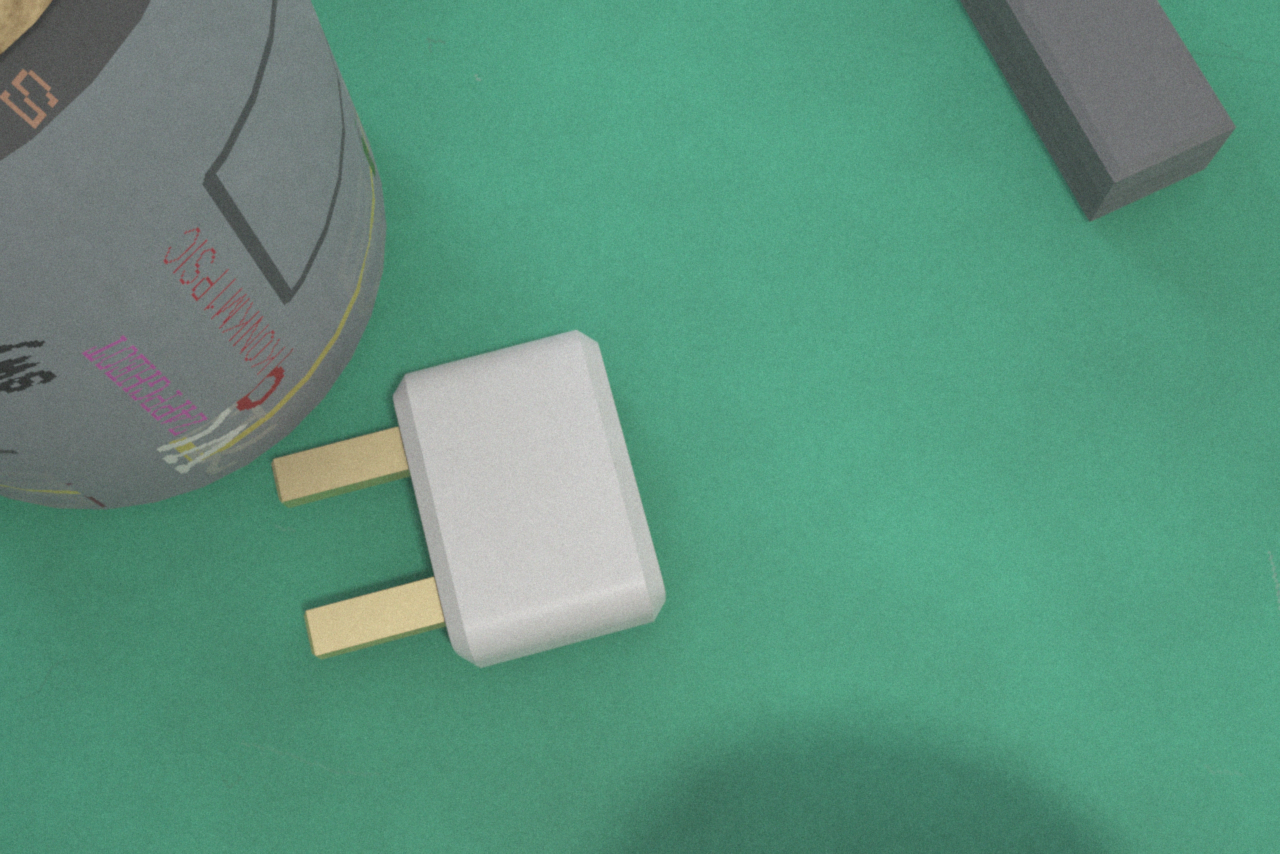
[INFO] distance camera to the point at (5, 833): 0.229 m
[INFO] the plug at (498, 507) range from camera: 0.224 m
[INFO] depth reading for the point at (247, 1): 0.167 m
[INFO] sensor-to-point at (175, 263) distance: 0.177 m
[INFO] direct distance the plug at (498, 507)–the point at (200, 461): 0.041 m
